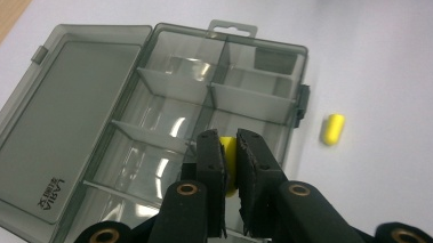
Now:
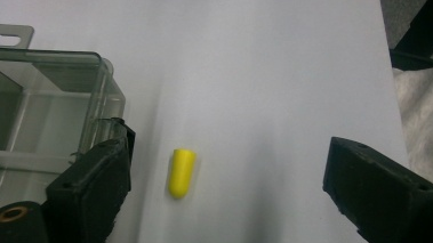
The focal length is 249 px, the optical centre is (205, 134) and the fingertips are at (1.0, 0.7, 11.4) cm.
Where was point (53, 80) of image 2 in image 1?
[256, 60]
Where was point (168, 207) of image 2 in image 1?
[320, 150]
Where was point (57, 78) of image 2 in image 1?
[261, 59]
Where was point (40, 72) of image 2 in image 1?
[254, 54]
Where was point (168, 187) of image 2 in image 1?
[321, 138]
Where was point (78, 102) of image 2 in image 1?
[261, 76]
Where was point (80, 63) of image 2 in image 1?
[288, 51]
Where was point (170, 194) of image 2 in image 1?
[323, 142]
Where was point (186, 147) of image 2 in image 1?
[338, 114]
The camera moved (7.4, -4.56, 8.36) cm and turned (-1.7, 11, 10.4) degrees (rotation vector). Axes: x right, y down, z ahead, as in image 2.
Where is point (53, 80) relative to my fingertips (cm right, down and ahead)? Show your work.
Match in image 1: (256, 60)
Lens distortion: small
Corrected for the turn = (256, 60) rotated by (1.7, -11, -10.4) degrees = (193, 49)
Parallax in x = 193 - 53 = 140 px
Pixels from centre = 193 - 205 = -12 px
Depth = (focal length * move right - pixels from centre * move ahead) / parallax = (249 * 7.4 - (-12) * 8.36) / 140 = (1842.6 - (-100.32)) / 140 = 1942.92 / 140 = 13.9 cm
Right of the camera = (x - centre x) * depth / focal length = (53 - 205) * 13.9 / 249 = -8.5 cm
Down from the camera = (y - centre y) * depth / focal length = (80 - 134) * 13.9 / 249 = -3.0 cm
From the fingertips = (right, down, depth) - fingertips = (-8.5, -3.0, 13.9) - (1.0, 0.7, 11.4) = (-9.5, -3.7, 2.5) cm
Between the fingers? no
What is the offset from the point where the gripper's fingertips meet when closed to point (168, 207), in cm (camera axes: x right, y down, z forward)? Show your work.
Match in image 1: (320, 150)
Lens distortion: small
Corrected for the turn = (320, 150) rotated by (1.7, -11, -10.4) degrees = (267, 126)
Parallax in x = 267 - 168 = 99 px
Pixels from centre = 267 - 205 = 62 px
Depth = (focal length * move right - pixels from centre * move ahead) / parallax = (249 * 7.4 - 62 * 8.36) / 99 = (1842.6 - 518.32) / 99 = 1324.28 / 99 = 13.4 cm
Right of the camera = (x - centre x) * depth / focal length = (168 - 205) * 13.4 / 249 = -2.0 cm
Down from the camera = (y - centre y) * depth / focal length = (207 - 134) * 13.4 / 249 = 3.9 cm
From the fingertips = (right, down, depth) - fingertips = (-2.0, 3.9, 13.4) - (1.0, 0.7, 11.4) = (-3.0, 3.2, 2.0) cm
Between the fingers? no
